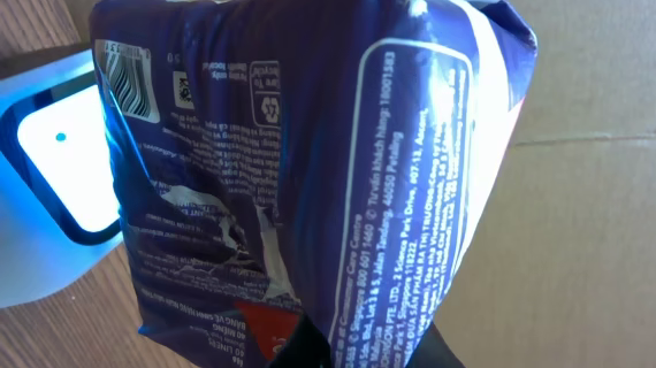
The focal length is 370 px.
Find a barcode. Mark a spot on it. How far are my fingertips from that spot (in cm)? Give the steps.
Where the fingertips would meet: at (364, 298), depth ≈ 9.5 cm
Barcode: at (123, 60), depth ≈ 10.0 cm
Forward = object depth − fingertip depth = 10.0 − 9.5 = 0.5 cm
Right of the fingertips ≈ -6.5 cm
Down from the fingertips ≈ -6.2 cm
Total distance = √(forward² + right² + down²) = √(0.5² + (-6.5)² + (-6.2)²) = 9.0 cm
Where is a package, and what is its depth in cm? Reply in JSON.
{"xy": [313, 101], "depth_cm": 6.4}
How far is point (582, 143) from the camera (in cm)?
29.4
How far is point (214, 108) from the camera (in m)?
0.088
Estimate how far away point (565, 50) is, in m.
0.266
